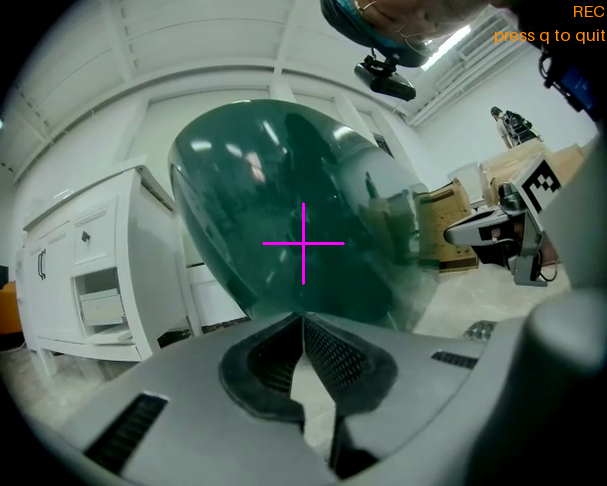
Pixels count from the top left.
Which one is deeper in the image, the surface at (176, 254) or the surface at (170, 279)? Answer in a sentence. Given the surface at (170, 279) and the surface at (176, 254), the farther one from the lens is the surface at (176, 254).
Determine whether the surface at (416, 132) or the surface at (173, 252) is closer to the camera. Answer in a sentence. Out of the surface at (416, 132) and the surface at (173, 252), closest to the camera is the surface at (173, 252).
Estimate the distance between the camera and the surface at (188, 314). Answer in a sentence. The picture puts the surface at (188, 314) at a depth of 23.1 inches.
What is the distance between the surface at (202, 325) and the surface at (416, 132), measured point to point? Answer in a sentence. The surface at (202, 325) and the surface at (416, 132) are 181.9 inches apart.
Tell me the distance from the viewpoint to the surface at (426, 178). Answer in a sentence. In this image, the depth of the surface at (426, 178) is roughly 70.8 inches.
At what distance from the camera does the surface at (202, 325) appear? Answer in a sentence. The depth of the surface at (202, 325) is 25.3 inches.
